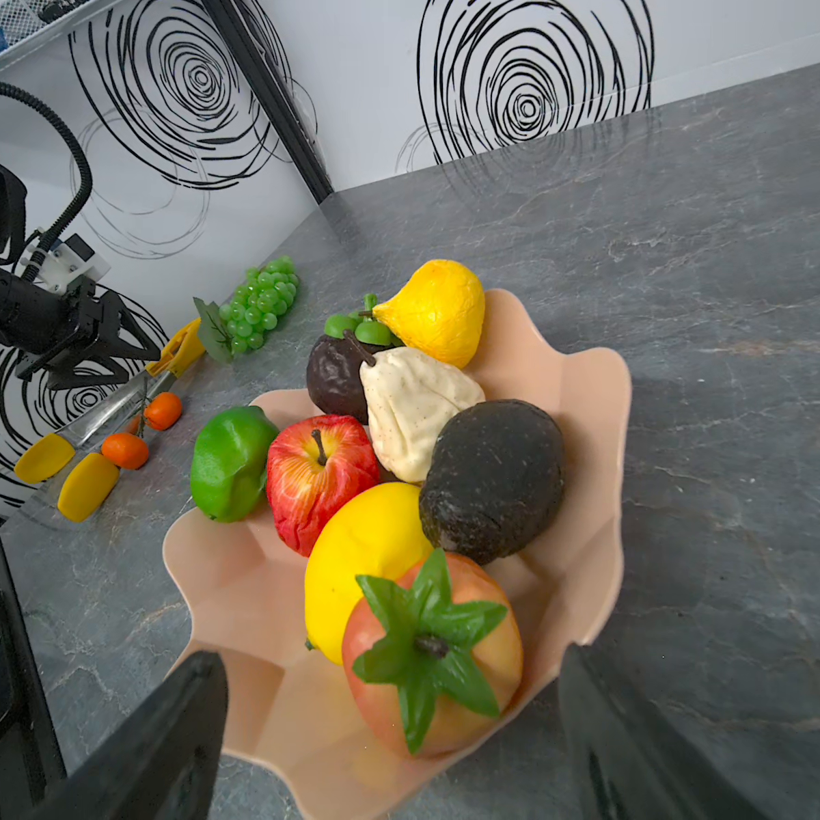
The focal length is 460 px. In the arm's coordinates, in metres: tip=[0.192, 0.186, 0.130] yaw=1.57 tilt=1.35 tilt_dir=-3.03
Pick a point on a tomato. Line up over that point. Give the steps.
Tomato: at (457, 727)
Where the gripper would land: (544, 800)
Error right in the image ≈ -0.006 m
Error up in the image ≈ 0.005 m
Image right, in the arm's axes = (cos(yaw), sin(yaw)) = (cos(1.57), sin(1.57)) = (0.001, 1.000)
Image up, in the arm's axes = (-sin(yaw), cos(yaw)) = (-1.000, 0.001)
Move = error right × image right + error up × image up = -0.006 × (0.001, 1.000) + 0.005 × (-1.000, 0.001) = (-0.005, -0.006) m
Goal = tip + move = (0.192, 0.186) + (-0.005, -0.006) = (0.187, 0.180) m
Length of the move = √((-0.005)² + (-0.006)²) = 0.008 m
Already lined up (within 0.02 m)? 0.008 < 0.02, so yes
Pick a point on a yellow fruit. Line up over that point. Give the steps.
Yellow fruit: at (430, 314)
Where the gripper would land: (544, 800)
Error right in the image ≈ 0.011 m (measured parallel to the ground, though from here the point appears left of the landing spot)
Error up in the image ≈ 0.174 m
Image right, in the arm's axes = (cos(yaw), sin(yaw)) = (cos(1.57), sin(1.57)) = (0.001, 1.000)
Image up, in the arm's axes = (-sin(yaw), cos(yaw)) = (-1.000, 0.001)
Move = error right × image right + error up × image up = 0.011 × (0.001, 1.000) + 0.174 × (-1.000, 0.001) = (-0.174, 0.011) m
Goal = tip + move = (0.192, 0.186) + (-0.174, 0.011) = (0.018, 0.197) m
Length of the move = √((-0.174)² + 0.011²) = 0.174 m
Already lined up (within 0.02 m)? 0.174 ≥ 0.02, so no
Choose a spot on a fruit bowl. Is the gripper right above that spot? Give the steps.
Fruit bowl: at (298, 730)
Where the gripper would land: (544, 800)
Error right in the image ≈ -0.083 m
Error up in the image ≈ 0.022 m
Image right, in the arm's axes = (cos(yaw), sin(yaw)) = (cos(1.57), sin(1.57)) = (0.001, 1.000)
Image up, in the arm's axes = (-sin(yaw), cos(yaw)) = (-1.000, 0.001)
Move = error right × image right + error up × image up = -0.083 × (0.001, 1.000) + 0.022 × (-1.000, 0.001) = (-0.022, -0.083) m
Goal = tip + move = (0.192, 0.186) + (-0.022, -0.083) = (0.170, 0.103) m
Length of the move = √((-0.022)² + (-0.083)²) = 0.086 m
Lined up (within 0.02 m)? 0.086 ≥ 0.02, so no
